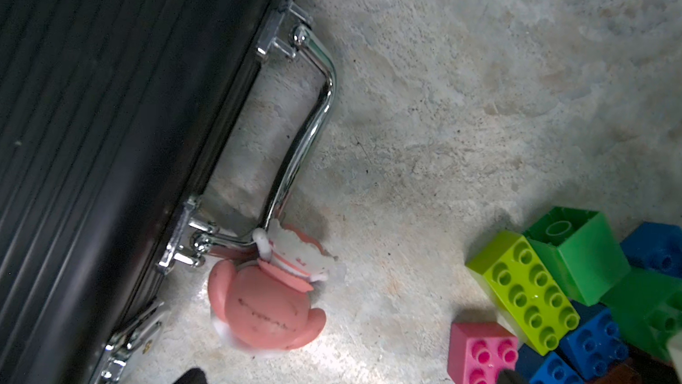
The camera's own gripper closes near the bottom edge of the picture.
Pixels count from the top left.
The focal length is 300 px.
need the TCP aimed at the case located at 65,141, camera frame up or down?
=> up
Say how far the tool tip is from the pink toy located at 266,305.
=> approximately 52mm
I need to line up with the case located at 65,141. How far sideways?
=> 86mm left
how much further does the gripper need to advance to be level with the case located at 65,141
=> approximately 27mm
